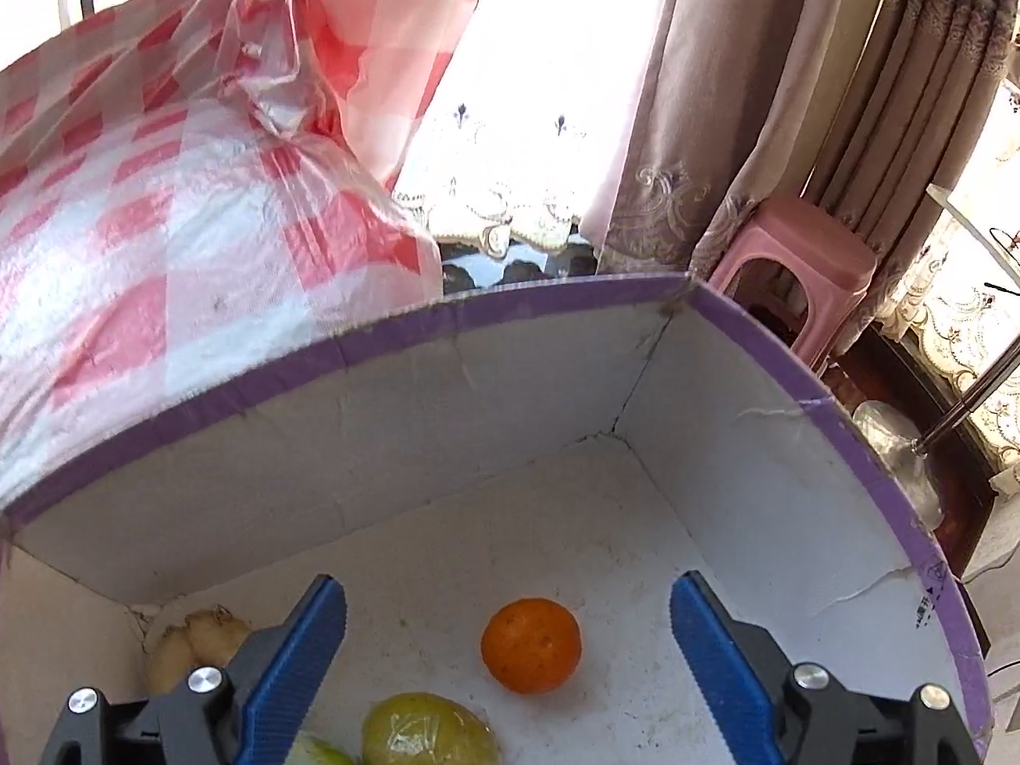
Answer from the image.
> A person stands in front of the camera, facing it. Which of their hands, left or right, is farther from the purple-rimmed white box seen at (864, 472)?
right
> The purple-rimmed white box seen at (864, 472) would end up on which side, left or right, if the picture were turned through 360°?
right
